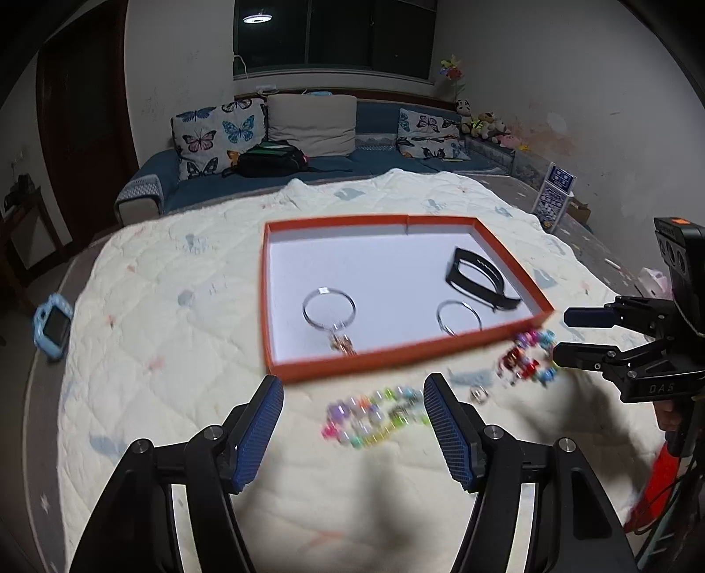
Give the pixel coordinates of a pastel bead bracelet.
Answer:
(375, 414)

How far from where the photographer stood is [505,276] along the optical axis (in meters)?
0.319

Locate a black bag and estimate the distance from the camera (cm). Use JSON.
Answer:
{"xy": [271, 159], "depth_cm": 124.6}

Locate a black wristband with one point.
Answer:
[480, 278]

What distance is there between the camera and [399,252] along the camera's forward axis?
1.063ft

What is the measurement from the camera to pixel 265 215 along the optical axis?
0.367m

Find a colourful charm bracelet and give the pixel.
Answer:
[527, 359]

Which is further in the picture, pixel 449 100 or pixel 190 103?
pixel 449 100

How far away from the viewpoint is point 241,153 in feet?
4.461

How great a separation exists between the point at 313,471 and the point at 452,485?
99 mm

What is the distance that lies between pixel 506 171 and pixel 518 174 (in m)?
0.122

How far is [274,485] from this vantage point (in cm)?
14.8

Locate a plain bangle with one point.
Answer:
(458, 318)

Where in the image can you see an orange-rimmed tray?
[271,282]

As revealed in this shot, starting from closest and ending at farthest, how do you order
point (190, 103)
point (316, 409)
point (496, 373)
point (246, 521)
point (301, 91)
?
1. point (246, 521)
2. point (316, 409)
3. point (496, 373)
4. point (190, 103)
5. point (301, 91)

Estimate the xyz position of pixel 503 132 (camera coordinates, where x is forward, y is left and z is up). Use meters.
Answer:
(1.638, -1.239, 1.434)

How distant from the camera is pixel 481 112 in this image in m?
1.778

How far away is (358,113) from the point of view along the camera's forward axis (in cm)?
159.0

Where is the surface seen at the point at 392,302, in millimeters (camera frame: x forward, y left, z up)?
(267, -38, 4)

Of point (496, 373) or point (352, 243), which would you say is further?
point (352, 243)

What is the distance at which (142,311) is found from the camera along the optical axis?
0.234m

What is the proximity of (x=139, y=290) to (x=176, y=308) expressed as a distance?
7.8 cm

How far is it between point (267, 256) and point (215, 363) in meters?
0.129
